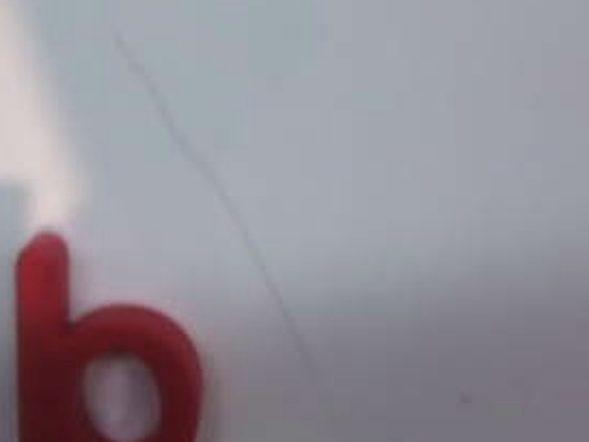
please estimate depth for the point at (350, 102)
Approximately 117 millimetres.
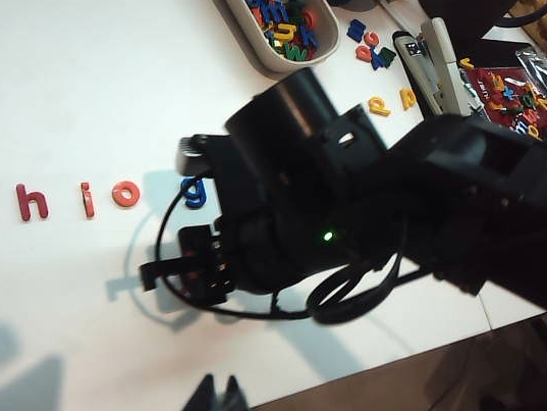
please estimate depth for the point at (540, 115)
Approximately 799 millimetres.
